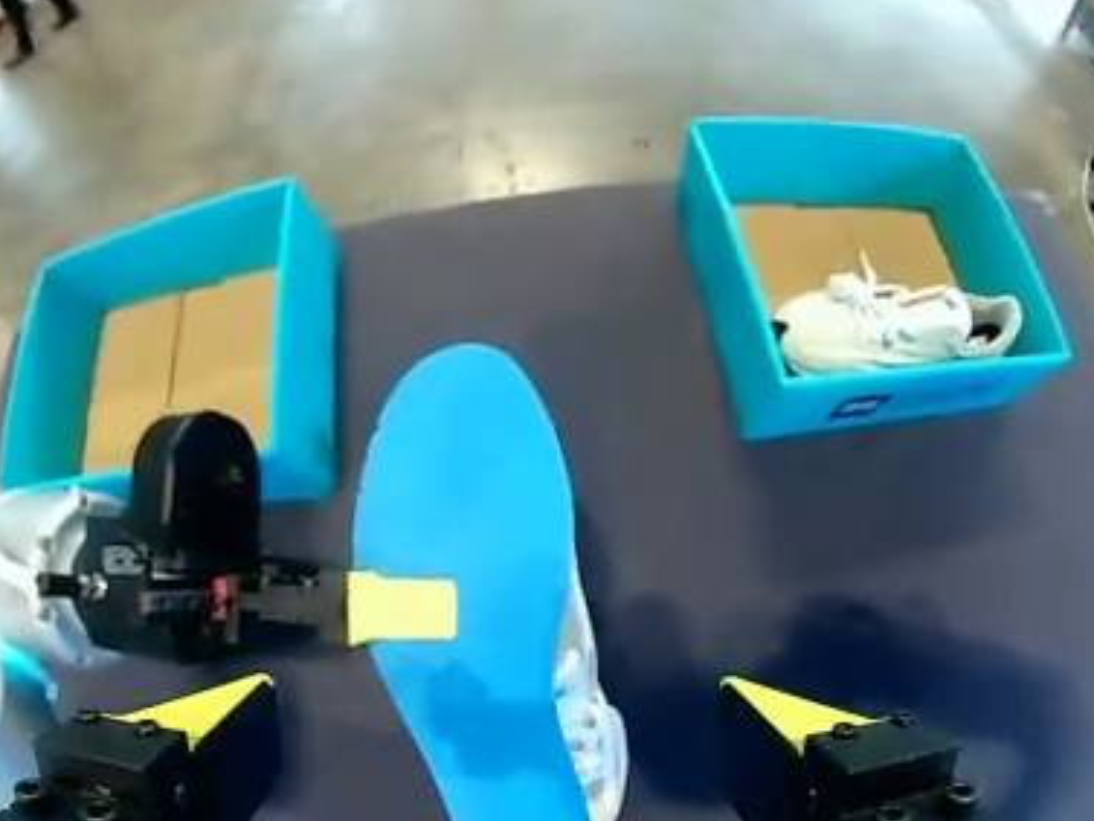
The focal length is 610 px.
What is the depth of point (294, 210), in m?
0.549
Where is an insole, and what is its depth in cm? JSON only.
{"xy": [465, 596], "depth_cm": 22.7}
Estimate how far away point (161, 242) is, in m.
0.589
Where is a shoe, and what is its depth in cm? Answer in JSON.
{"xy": [596, 749], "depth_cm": 43.5}
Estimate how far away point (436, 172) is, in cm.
169.4
